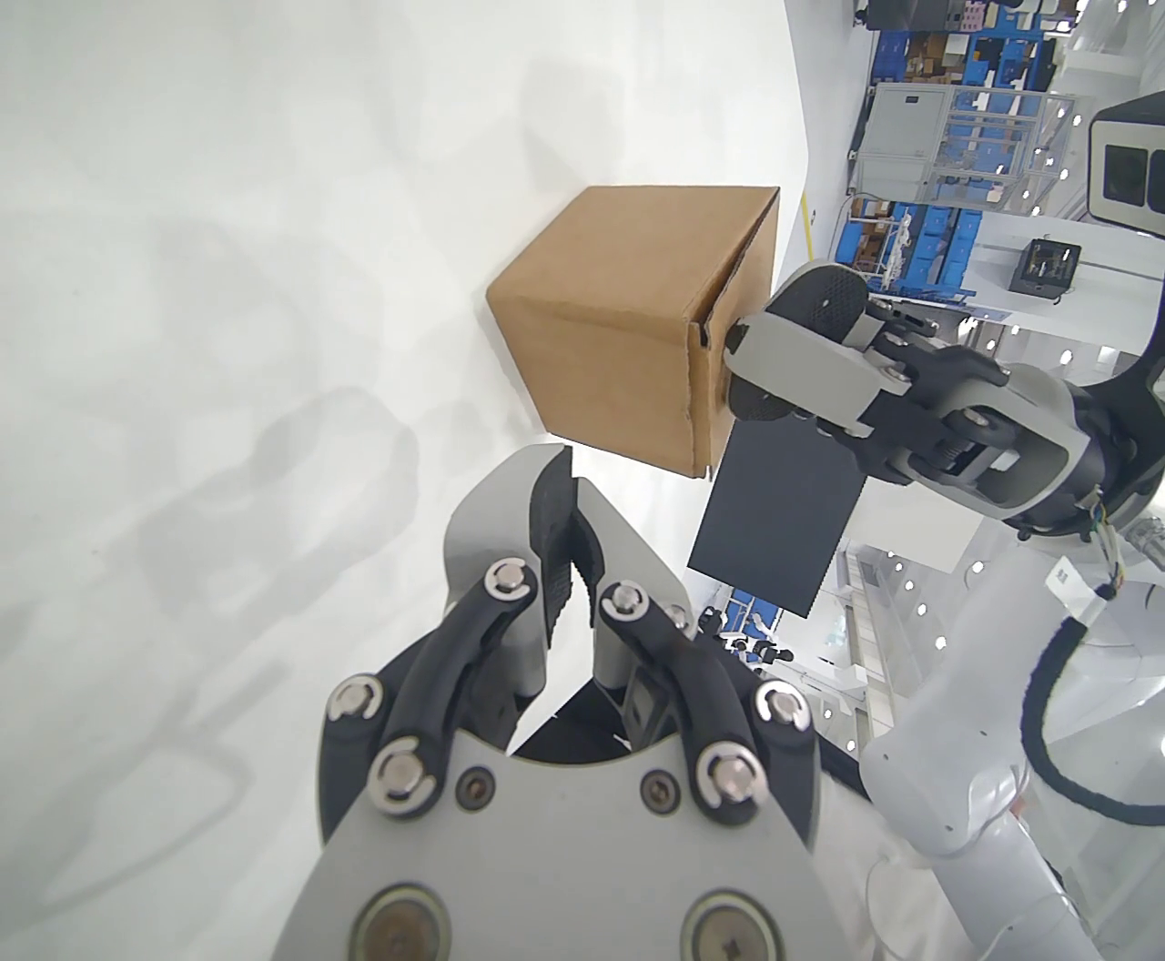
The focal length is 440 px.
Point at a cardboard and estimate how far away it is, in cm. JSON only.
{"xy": [616, 311], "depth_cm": 13.6}
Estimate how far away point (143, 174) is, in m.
0.078
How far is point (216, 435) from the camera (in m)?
0.105
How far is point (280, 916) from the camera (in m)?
0.171
